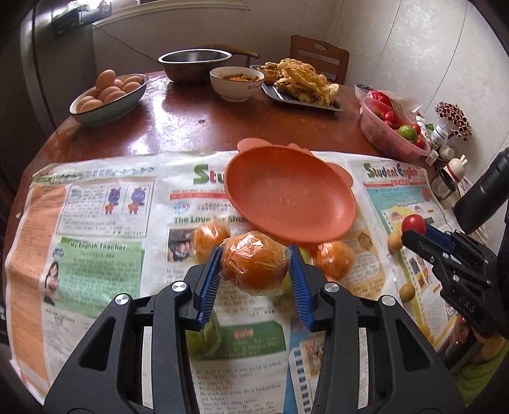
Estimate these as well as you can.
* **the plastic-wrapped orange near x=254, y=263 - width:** 3.6 cm
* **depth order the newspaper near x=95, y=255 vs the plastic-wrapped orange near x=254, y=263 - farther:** The newspaper
